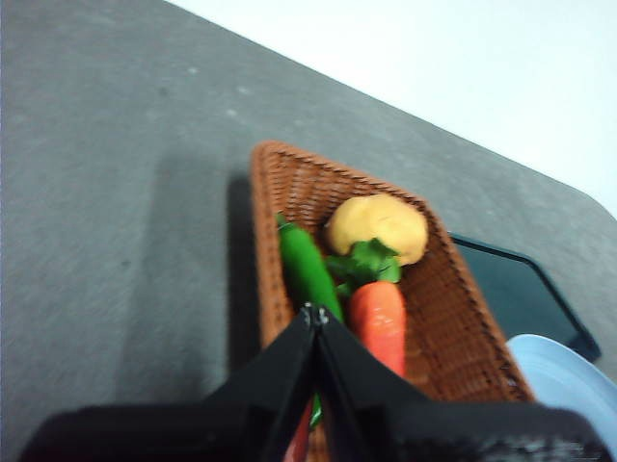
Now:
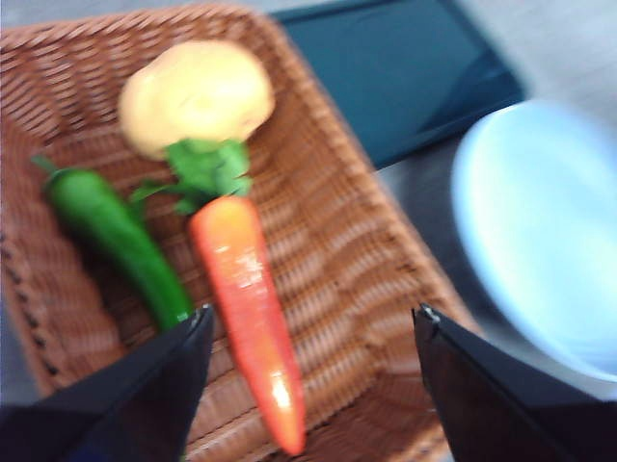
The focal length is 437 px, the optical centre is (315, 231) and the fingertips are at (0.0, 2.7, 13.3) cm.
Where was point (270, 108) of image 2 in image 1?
[420, 256]
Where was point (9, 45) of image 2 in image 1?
[294, 154]
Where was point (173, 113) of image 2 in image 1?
[373, 222]
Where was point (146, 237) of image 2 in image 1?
[330, 281]
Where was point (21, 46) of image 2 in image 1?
[298, 158]
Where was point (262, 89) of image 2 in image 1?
[425, 239]
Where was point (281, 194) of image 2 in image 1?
[410, 318]
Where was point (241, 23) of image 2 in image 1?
[416, 206]
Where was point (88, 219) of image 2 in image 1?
[298, 257]
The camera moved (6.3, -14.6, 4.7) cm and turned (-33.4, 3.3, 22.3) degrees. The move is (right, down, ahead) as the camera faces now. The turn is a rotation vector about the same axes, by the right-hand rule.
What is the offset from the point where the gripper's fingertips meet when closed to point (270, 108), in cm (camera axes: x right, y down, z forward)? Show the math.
In image 1: (420, 256)
Lens distortion: small
Corrected for the turn = (420, 256) rotated by (33.4, -3.3, -22.3) degrees = (356, -62)
Disparity in y = -62 - 108 = -170 px
Pixels from centre = -62 - 231 = -293 px
Depth = (focal length * move down - pixels from centre * move ahead) / disparity = (437 * (-14.6) - (-293) * 4.7) / (-170) = (-6380.2 - (-1377.1)) / (-170) = -5003.1 / (-170) = 29.4 cm
Right of the camera = (x - centre x) * depth / focal length = (270 - 315) * 29.4 / 437 = -3.0 cm
Down from the camera = (y - centre y) * depth / focal length = (108 - 231) * 29.4 / 437 = -8.3 cm
From the fingertips = (right, down, depth) - fingertips = (-3.0, -8.3, 29.4) - (0.0, 2.7, 13.3) = (-3.0, -11.0, 16.1) cm
Between the fingers? no
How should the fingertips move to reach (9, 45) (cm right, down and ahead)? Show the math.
In image 1: (294, 154)
Lens distortion: small
Corrected for the turn = (294, 154) rotated by (33.4, -3.3, -22.3) degrees = (158, -147)
Disparity in y = -147 - 45 = -192 px
Pixels from centre = -147 - 231 = -378 px
Depth = (focal length * move down - pixels from centre * move ahead) / disparity = (437 * (-14.6) - (-378) * 4.7) / (-192) = (-6380.2 - (-1776.6)) / (-192) = -4603.6 / (-192) = 24.0 cm
Right of the camera = (x - centre x) * depth / focal length = (9 - 315) * 24.0 / 437 = -16.8 cm
Down from the camera = (y - centre y) * depth / focal length = (45 - 231) * 24.0 / 437 = -10.2 cm
From the fingertips = (right, down, depth) - fingertips = (-16.8, -10.2, 24.0) - (0.0, 2.7, 13.3) = (-16.8, -12.9, 10.7) cm
Between the fingers? no
